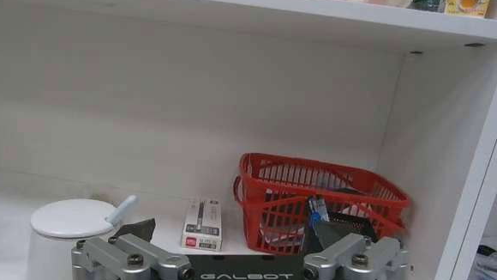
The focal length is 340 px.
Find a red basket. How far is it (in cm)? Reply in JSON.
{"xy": [343, 197], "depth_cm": 44.2}
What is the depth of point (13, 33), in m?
0.615
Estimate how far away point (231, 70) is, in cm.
60.1
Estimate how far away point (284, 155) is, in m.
0.629
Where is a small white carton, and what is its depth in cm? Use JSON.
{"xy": [202, 224], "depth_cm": 51.3}
